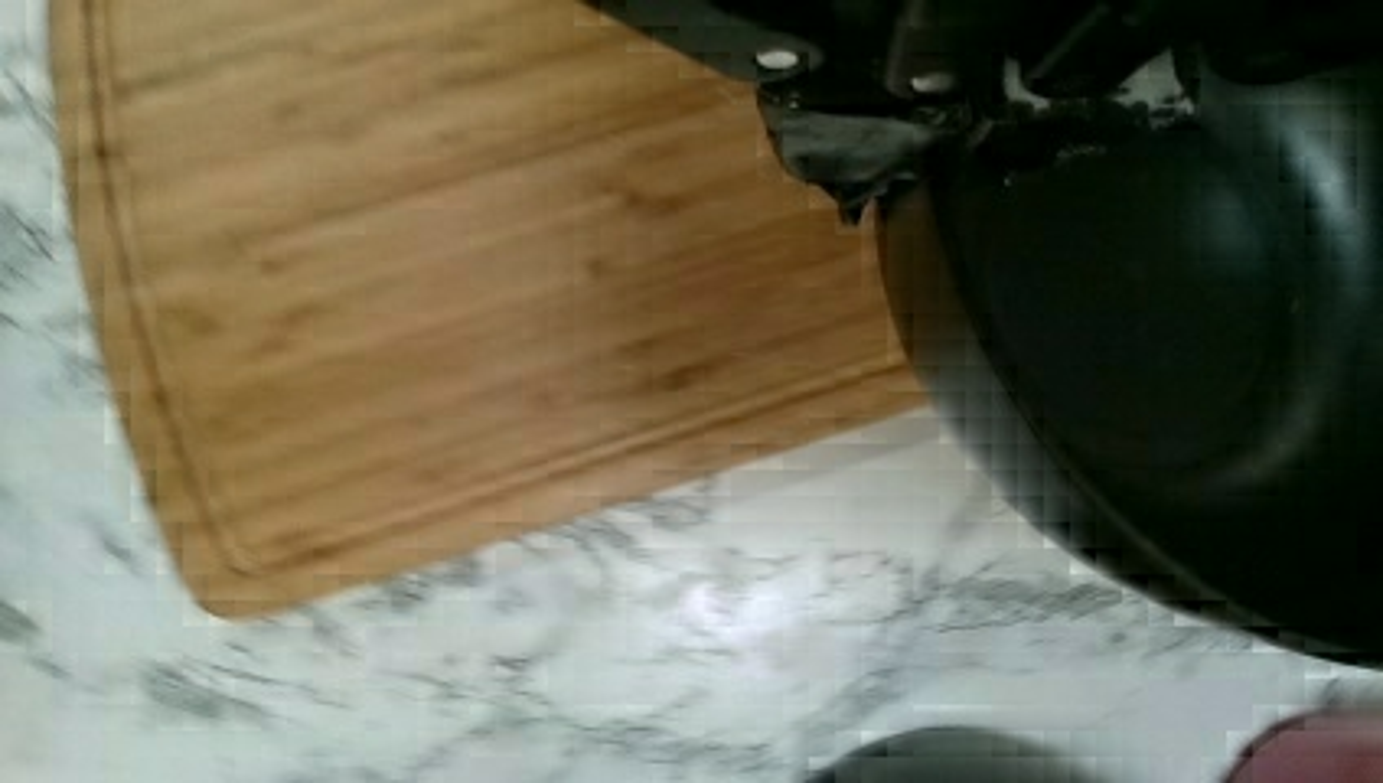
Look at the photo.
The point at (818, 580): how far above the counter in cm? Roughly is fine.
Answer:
Around 0 centimetres.
